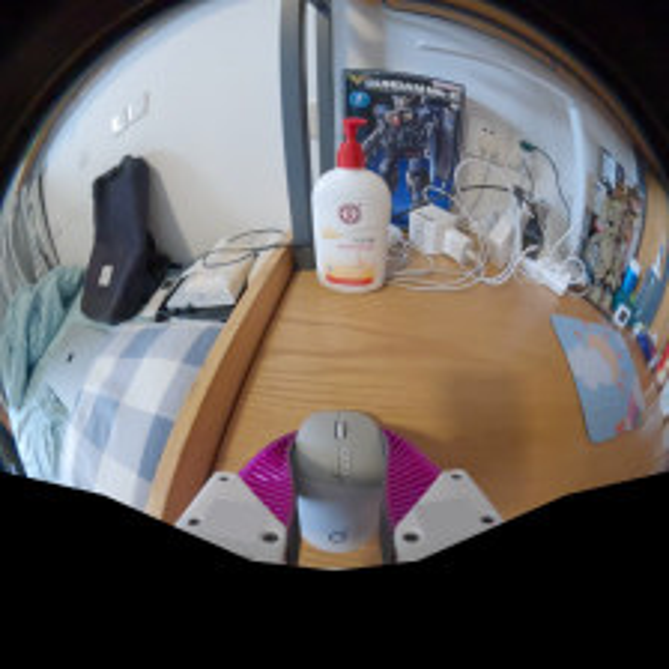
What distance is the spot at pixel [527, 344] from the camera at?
0.256 m.

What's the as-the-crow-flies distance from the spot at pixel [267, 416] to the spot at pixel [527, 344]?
0.304 m.

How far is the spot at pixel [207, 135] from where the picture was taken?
0.397 m.

